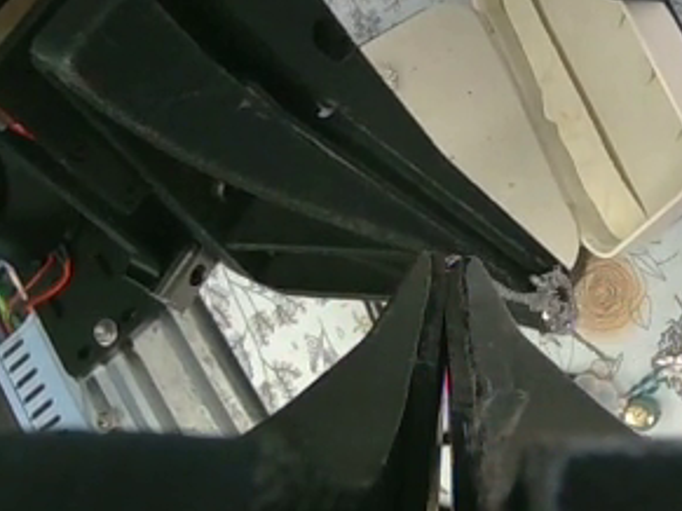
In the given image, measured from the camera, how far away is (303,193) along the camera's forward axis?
0.187 metres

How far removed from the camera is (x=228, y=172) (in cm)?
18.1

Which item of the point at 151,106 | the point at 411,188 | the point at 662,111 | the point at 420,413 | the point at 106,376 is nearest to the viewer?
the point at 420,413

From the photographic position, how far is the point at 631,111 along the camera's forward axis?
0.363 m

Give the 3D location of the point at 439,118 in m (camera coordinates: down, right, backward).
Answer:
(-0.067, 0.048, -0.445)

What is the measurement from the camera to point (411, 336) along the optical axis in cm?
10.6

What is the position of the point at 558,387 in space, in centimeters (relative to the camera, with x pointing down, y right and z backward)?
(1.3, 2.2, -9.0)

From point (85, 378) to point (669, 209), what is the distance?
36.2 cm

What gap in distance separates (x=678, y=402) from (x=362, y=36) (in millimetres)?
255

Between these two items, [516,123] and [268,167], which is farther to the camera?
[516,123]

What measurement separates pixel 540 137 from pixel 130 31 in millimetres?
289

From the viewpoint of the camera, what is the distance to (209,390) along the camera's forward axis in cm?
52.7

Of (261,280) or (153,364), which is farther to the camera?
(153,364)

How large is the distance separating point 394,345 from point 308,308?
40.3 cm

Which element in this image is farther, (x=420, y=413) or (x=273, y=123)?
(x=273, y=123)

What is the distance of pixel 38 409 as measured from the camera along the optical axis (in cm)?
57.3

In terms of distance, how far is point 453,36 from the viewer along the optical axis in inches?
17.59

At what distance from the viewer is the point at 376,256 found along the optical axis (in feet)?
0.721

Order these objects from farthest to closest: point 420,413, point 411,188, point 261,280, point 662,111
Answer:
point 662,111
point 261,280
point 411,188
point 420,413

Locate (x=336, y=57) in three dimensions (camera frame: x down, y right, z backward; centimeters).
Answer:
(-4.2, -0.1, -19.3)

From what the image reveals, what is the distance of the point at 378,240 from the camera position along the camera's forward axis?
0.196 m

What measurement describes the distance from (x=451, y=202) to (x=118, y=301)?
0.377 m

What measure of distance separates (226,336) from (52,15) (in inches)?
14.61
